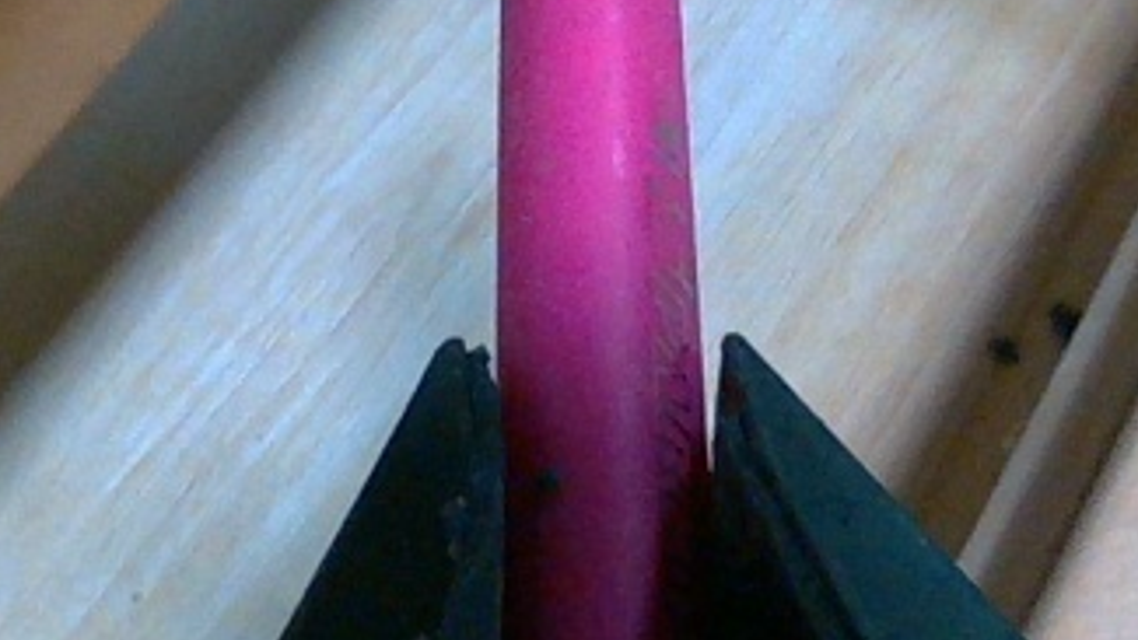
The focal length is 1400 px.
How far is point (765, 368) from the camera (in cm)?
9.0
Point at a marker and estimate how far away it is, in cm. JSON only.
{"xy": [586, 152], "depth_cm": 10.4}
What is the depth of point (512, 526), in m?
0.09
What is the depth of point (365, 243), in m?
0.33
